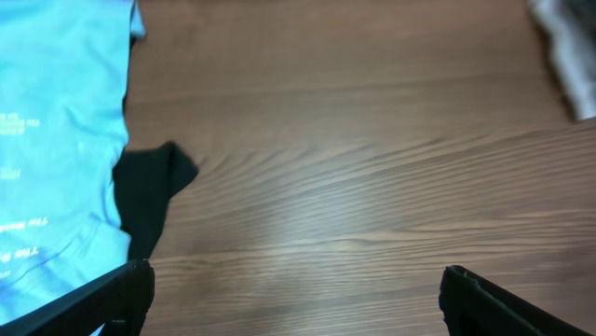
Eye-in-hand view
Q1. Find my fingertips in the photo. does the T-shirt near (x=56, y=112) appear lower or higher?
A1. higher

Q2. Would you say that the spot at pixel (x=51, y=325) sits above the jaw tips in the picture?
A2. no

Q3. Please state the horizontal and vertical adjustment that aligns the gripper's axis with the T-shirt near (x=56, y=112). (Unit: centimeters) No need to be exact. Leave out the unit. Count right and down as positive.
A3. (-30, 3)

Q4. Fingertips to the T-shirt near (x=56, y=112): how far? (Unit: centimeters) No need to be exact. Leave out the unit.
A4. 42

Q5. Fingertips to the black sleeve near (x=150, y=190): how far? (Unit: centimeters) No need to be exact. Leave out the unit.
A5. 31

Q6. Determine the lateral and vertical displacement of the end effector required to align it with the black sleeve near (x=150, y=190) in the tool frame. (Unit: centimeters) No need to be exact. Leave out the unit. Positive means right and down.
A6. (-18, 11)

